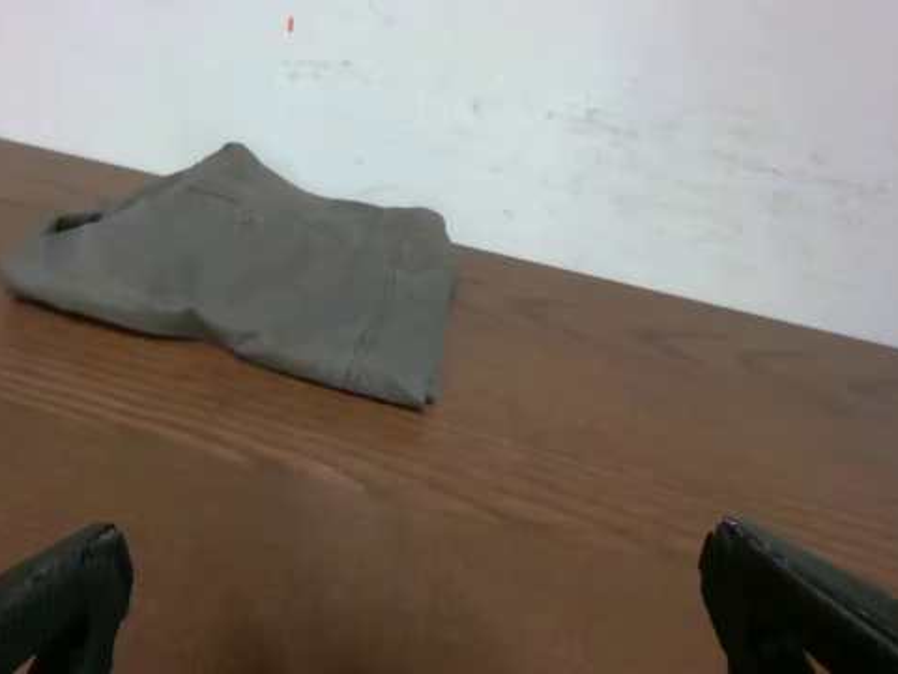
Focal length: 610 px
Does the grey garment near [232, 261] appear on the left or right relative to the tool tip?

Left.

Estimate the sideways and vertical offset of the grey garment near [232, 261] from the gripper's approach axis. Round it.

Left 12 cm, down 6 cm.

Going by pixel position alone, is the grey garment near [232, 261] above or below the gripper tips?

Above.

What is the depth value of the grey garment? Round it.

Roughly 41 cm.

